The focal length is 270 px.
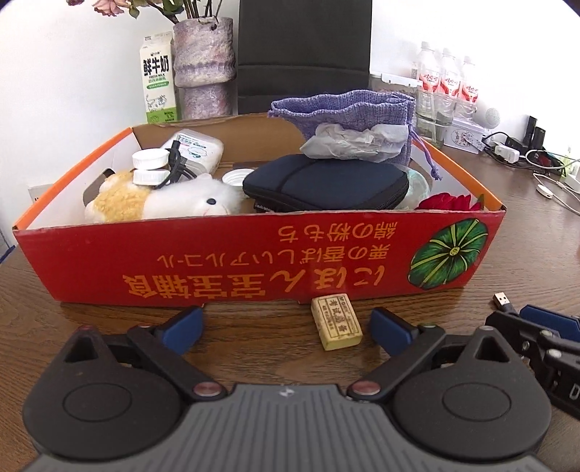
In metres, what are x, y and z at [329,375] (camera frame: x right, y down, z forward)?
(0.022, 0.071, 0.132)

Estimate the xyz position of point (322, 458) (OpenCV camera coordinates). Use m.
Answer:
(0.006, 0.039, 0.038)

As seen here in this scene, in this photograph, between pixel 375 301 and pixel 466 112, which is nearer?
pixel 375 301

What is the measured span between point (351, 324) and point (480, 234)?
10.1 cm

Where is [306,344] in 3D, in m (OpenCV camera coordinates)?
(0.010, 0.058, 0.147)

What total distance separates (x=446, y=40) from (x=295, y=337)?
730 mm

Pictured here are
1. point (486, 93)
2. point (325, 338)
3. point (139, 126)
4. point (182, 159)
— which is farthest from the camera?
point (486, 93)

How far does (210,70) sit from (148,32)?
274mm

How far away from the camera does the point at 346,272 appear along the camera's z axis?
149mm

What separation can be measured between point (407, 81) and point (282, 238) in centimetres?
50.5

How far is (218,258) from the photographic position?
0.133 meters

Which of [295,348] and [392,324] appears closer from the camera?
[392,324]

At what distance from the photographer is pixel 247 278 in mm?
145

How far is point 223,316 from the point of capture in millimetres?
161

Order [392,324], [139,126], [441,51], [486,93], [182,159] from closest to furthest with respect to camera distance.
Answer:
1. [392,324]
2. [182,159]
3. [139,126]
4. [441,51]
5. [486,93]

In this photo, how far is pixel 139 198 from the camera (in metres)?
0.169

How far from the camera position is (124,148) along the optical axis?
0.870ft

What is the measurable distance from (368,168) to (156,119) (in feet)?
1.786

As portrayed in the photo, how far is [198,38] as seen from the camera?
1.286 ft

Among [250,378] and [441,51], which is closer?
[250,378]

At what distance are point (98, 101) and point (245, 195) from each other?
0.708 meters

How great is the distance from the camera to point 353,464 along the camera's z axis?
0.036 metres

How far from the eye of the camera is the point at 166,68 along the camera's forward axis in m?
0.455
